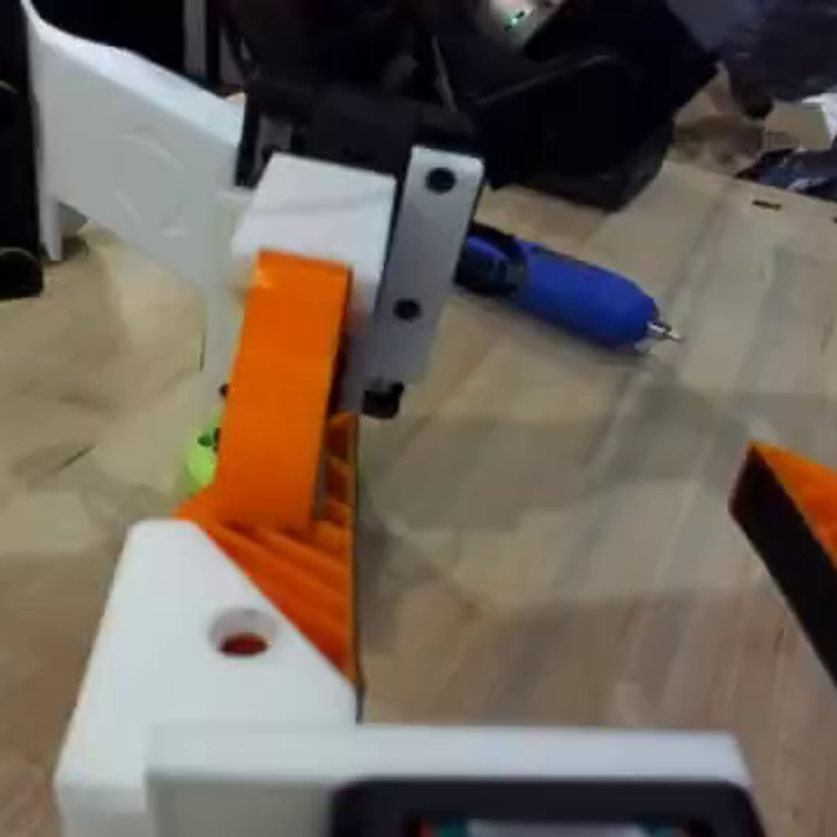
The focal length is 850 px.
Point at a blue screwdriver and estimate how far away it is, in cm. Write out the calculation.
Pixel: (575, 294)
Edge pixels: (558, 325), (584, 262)
Span in the image = √((584 − 558)² + (325 − 262)²) = 68 px
True span ≈ 4.5 cm
Distance from the camera = focal length × true span / span in the image = 850 × 4.5 / 68 = 56.2 cm
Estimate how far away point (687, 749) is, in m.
0.104
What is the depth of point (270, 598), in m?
0.140
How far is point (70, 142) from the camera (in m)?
0.280
